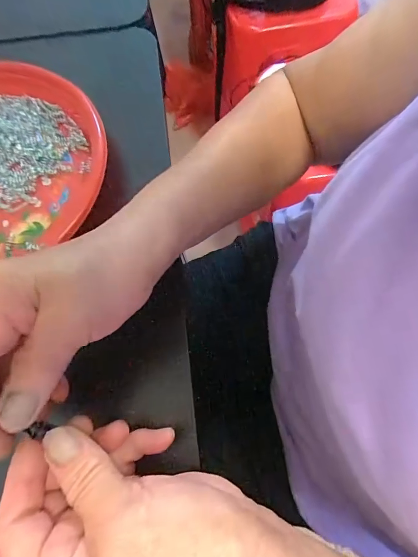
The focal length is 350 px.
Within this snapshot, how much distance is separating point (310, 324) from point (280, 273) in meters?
0.10

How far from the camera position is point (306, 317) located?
246 millimetres

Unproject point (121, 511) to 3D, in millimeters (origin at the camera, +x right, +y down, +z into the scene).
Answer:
(-36, 97, 155)

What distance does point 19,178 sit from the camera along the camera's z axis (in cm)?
30.5

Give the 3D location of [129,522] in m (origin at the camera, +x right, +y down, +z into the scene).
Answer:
(-0.032, 0.100, 0.151)

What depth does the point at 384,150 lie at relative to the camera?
7.02 inches

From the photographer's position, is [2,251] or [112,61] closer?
[2,251]

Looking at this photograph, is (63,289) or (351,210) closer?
(63,289)

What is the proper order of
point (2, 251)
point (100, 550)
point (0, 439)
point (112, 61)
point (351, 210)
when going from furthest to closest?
point (112, 61)
point (2, 251)
point (351, 210)
point (0, 439)
point (100, 550)

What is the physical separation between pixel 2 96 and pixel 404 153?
1.166 feet

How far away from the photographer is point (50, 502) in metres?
0.19

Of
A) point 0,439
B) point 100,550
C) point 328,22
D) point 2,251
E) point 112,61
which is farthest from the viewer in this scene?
point 328,22

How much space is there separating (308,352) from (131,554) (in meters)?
0.16

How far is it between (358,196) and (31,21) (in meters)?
0.69

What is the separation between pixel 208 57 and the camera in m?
0.98

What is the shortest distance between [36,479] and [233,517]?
100 millimetres

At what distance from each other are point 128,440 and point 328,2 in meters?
0.99

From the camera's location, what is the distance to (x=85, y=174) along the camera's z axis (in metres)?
0.31

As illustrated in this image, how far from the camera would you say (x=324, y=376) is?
0.740 feet

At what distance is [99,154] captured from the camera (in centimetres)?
30.3

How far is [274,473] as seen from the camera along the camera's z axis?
1.213 feet

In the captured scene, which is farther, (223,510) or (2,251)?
(2,251)

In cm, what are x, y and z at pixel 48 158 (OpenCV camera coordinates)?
(-13.8, -10.6, 31.1)
